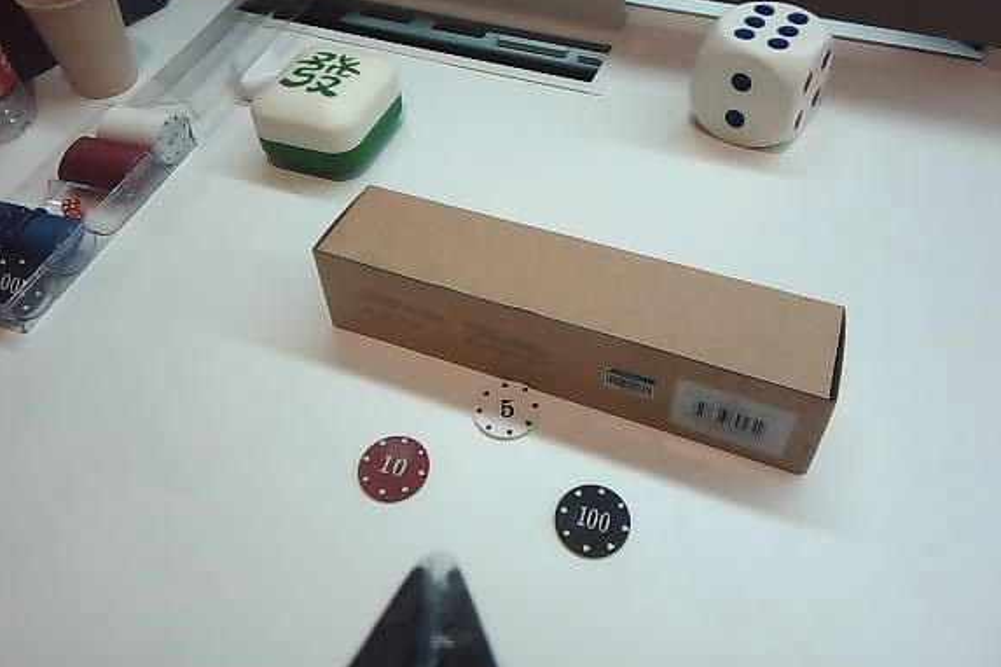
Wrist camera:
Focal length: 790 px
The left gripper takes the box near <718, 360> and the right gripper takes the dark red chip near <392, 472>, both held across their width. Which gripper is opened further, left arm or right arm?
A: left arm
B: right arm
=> A
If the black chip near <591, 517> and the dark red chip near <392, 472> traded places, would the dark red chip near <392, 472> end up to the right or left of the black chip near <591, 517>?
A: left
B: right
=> B
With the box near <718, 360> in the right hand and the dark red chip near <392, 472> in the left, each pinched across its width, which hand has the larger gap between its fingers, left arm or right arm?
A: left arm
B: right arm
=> B
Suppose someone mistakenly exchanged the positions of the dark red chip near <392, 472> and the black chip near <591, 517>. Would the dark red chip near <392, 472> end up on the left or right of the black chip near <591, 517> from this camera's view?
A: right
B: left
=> A
